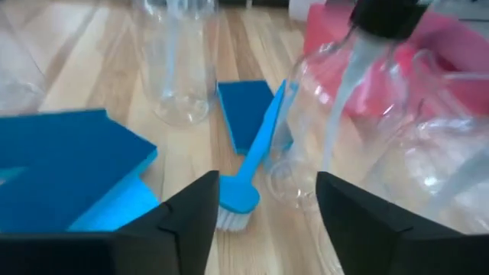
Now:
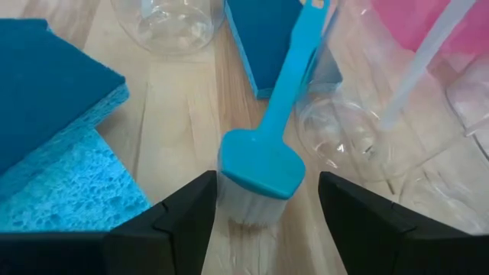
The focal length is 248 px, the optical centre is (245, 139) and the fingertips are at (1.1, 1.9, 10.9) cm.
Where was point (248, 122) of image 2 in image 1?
[230, 171]
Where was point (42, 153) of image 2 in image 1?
[111, 192]
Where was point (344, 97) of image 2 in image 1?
[296, 156]
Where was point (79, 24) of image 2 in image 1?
[123, 107]
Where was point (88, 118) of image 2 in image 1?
[136, 170]
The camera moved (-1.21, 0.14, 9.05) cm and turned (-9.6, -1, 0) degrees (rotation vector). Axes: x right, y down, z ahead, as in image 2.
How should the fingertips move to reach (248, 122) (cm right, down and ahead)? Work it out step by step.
Match in image 1: (230, 171)
Lens distortion: small, but the point shifts too little to triangulate reliably
Depth ~ 16.1 cm
Right of the camera = (x - centre x) * depth / focal length = (248 - 245) * 16.1 / 248 = 0.2 cm
Down from the camera = (y - centre y) * depth / focal length = (122 - 139) * 16.1 / 248 = -1.1 cm
Offset = (right, down, depth) - fingertips = (0.2, -1.1, 16.1) - (1.1, 1.9, 10.9) = (-0.9, -3.0, 5.2) cm
Between the fingers? no
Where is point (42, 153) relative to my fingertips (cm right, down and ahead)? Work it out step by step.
Match in image 1: (111, 192)
Lens distortion: small
With the camera's turn undone = (111, 192) rotated by (9.6, 1, 0) degrees = (119, 149)
Shift in x = 119 - 42 = 77 px
Pixels from centre = 119 - 245 = -126 px
Depth = (focal length * move right - pixels from centre * move ahead) / shift = (248 * (-1.21) - (-126) * 9.05) / 77 = (-300.08 - (-1140.3)) / 77 = 840.22 / 77 = 10.9 cm
Right of the camera = (x - centre x) * depth / focal length = (42 - 245) * 10.9 / 248 = -8.9 cm
Down from the camera = (y - centre y) * depth / focal length = (153 - 139) * 10.9 / 248 = 0.6 cm
Offset = (right, down, depth) - fingertips = (-8.9, 0.6, 10.9) - (1.1, 1.9, 10.9) = (-10.0, -1.3, 0.0) cm
Between the fingers? no
